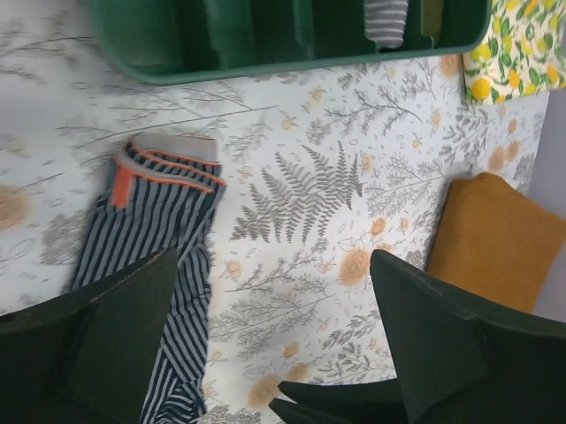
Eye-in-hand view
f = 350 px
(1) For a person standing where the camera is and facing the same way, which hand, left or right, is nearer to the striped cloth at (386, 15)?
Solution: right
(2) To reach the small orange tag at (122, 185) from the image centre, should the gripper move towards or away from the image's left edge?
Solution: towards
